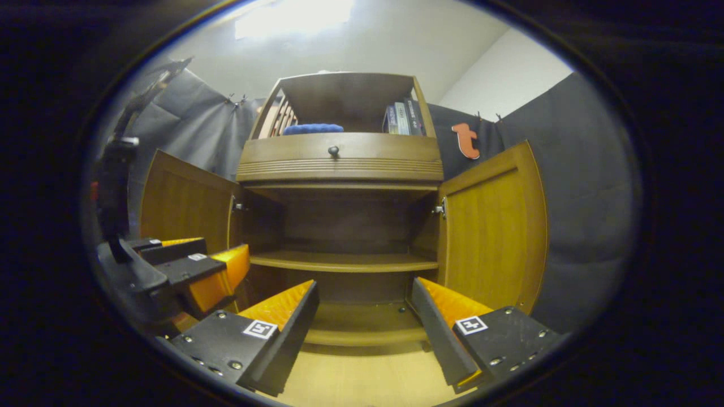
Work out how far point [263, 258] is from the camera's viewpoint.
Options: 28.4 in | 18.0 in
18.0 in

Let me check the distance from point [236, 167] to point [394, 237].
Options: 33.8 in | 8.1 in | 21.0 in | 13.1 in
33.8 in

Is point [389, 260] nearer the camera than point [507, 232], or is it the reverse?
Options: point [507, 232] | point [389, 260]
point [507, 232]

Say how far point [409, 115] is from point [260, 175].
Options: 46.3 in | 190.3 in | 22.8 in | 93.9 in
22.8 in

Which one's nearer, point [260, 175] or point [394, 237]?
Options: point [394, 237] | point [260, 175]
point [260, 175]

Tell me how much more distant point [236, 167] is than point [409, 115].
Options: 4.9 in | 7.3 in
4.9 in

If I drew a straight line from point [263, 258] to point [389, 260], how long would it be?
Options: 14.8 in | 7.2 in | 10.3 in
14.8 in

